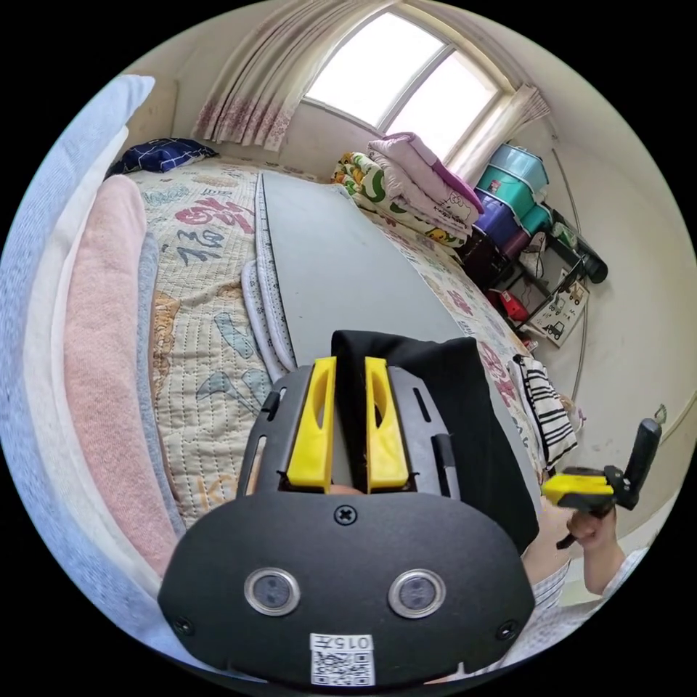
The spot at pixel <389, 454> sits 6.9 cm from the camera.
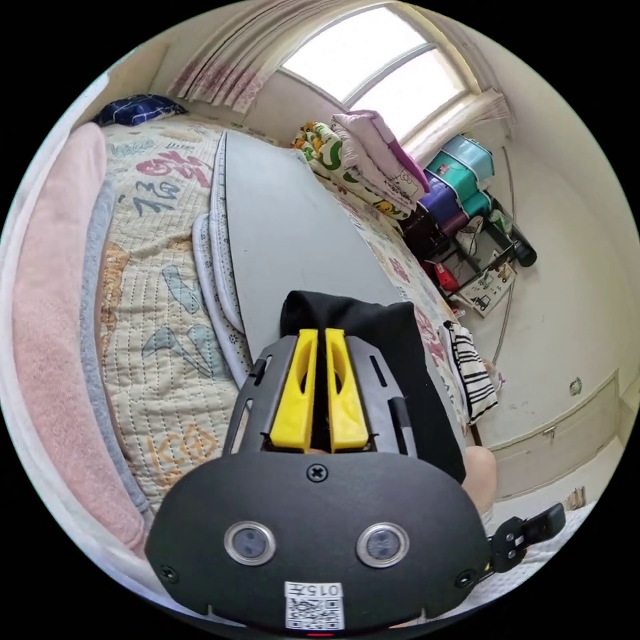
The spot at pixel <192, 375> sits 16.8 cm from the camera.
